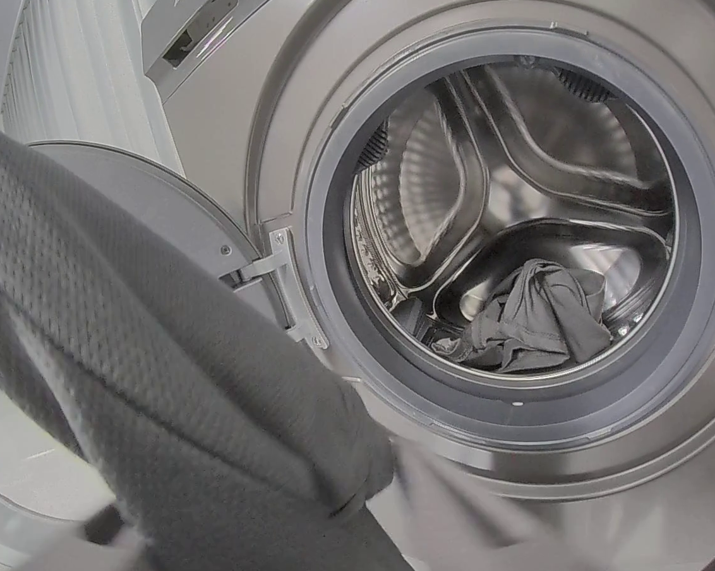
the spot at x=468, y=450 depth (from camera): 31 cm
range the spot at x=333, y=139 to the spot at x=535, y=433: 30 cm
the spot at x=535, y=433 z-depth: 27 cm
